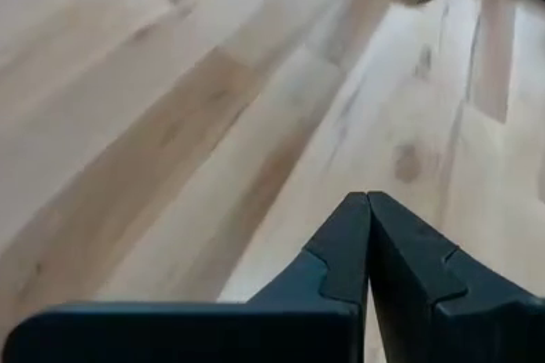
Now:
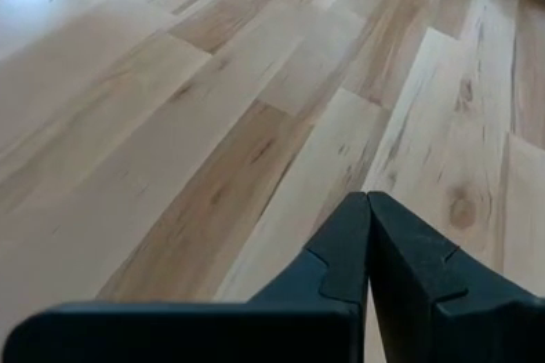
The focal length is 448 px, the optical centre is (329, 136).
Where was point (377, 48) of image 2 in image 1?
[341, 13]
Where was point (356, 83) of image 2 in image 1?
[317, 43]
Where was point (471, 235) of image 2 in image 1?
[415, 189]
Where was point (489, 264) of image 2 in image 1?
[429, 215]
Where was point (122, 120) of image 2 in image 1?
[75, 55]
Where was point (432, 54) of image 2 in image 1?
[395, 24]
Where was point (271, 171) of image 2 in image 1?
[223, 115]
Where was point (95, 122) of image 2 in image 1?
[48, 54]
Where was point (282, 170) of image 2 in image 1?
[234, 115]
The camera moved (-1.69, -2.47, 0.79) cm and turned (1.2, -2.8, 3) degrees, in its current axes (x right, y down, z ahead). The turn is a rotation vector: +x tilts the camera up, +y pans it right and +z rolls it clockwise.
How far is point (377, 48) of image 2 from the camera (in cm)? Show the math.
In image 1: (341, 13)
Lens distortion: small
With the camera's turn undone = (341, 13) rotated by (-1.2, 2.8, -3) degrees = (357, 22)
Shift in y = 22 − 48 = -26 px
Pixels from centre = 22 − 136 = -114 px
Depth = (focal length × move down − pixels from centre × move ahead) / shift = (448 × (-2.47) − (-114) × 0.79) / (-26) = (-1106.56 − (-90.06)) / (-26) = -1016.5 / (-26) = 39.1 cm
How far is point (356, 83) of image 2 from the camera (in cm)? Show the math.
In image 1: (317, 43)
Lens distortion: small
With the camera's turn undone = (317, 43) rotated by (-1.2, 2.8, -3) degrees = (334, 53)
Shift in y = 53 − 83 = -30 px
Pixels from centre = 53 − 136 = -83 px
Depth = (focal length × move down − pixels from centre × move ahead) / shift = (448 × (-2.47) − (-83) × 0.79) / (-30) = (-1106.56 − (-65.57)) / (-30) = -1040.99 / (-30) = 34.7 cm
